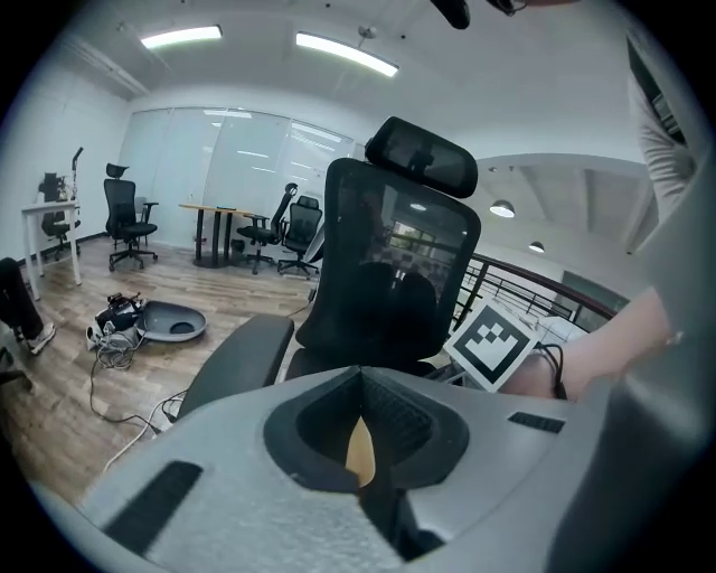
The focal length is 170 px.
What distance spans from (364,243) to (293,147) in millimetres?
3004

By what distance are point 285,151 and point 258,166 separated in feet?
1.625

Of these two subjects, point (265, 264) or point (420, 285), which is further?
point (265, 264)

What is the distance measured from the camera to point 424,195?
46.3 centimetres

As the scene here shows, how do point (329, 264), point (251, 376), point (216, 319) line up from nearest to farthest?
1. point (251, 376)
2. point (329, 264)
3. point (216, 319)

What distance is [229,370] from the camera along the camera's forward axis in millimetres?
156

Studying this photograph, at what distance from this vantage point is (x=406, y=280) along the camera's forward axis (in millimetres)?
476

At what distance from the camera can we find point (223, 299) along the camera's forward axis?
4.326 feet

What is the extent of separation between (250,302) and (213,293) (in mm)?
399

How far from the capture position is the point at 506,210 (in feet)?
8.875

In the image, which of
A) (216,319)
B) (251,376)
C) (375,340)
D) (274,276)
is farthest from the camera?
(274,276)

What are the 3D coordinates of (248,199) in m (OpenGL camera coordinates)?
(-1.802, 1.366, -2.293)

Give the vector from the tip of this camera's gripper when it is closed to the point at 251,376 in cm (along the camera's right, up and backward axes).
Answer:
(-13.2, -5.3, -5.0)

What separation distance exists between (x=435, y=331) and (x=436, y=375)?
0.462 feet

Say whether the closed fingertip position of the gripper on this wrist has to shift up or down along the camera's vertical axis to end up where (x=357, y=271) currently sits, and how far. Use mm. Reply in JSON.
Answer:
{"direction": "up", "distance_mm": 86}

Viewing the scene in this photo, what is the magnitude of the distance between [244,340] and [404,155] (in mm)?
595

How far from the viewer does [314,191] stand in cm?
263.4

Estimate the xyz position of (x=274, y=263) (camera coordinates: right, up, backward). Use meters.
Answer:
(-1.412, 0.335, -2.616)

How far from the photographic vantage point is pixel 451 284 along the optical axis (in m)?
0.509

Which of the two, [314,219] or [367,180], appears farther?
[314,219]

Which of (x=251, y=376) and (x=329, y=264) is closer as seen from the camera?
(x=251, y=376)

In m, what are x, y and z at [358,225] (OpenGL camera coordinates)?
(-0.004, 0.153, -0.429)

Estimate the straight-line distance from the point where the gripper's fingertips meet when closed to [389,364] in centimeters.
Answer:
46.5

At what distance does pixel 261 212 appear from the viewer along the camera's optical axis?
8.001ft

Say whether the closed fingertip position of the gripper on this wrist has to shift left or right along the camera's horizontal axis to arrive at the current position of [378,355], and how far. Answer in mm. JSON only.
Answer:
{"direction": "right", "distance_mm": 50}

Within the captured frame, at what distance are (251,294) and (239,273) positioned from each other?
2.105ft

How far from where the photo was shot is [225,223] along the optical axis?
2.170m
